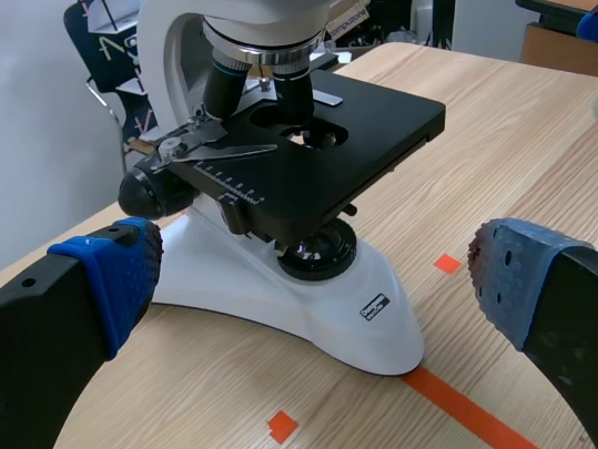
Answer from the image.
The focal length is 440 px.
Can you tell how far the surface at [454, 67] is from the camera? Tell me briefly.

The distance from the camera to the surface at [454, 67] is 73.1 centimeters.

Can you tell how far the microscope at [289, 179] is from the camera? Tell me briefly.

The distance from the camera to the microscope at [289, 179] is 23.8 centimeters.

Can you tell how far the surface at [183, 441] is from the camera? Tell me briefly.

The distance from the camera to the surface at [183, 441] is 32.3 centimeters.

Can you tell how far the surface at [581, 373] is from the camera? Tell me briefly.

The distance from the camera to the surface at [581, 373] is 8.6 centimeters.

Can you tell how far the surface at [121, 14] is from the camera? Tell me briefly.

The distance from the camera to the surface at [121, 14] is 105.8 centimeters.

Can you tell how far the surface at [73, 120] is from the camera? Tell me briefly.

The distance from the camera to the surface at [73, 120] is 137.7 centimeters.

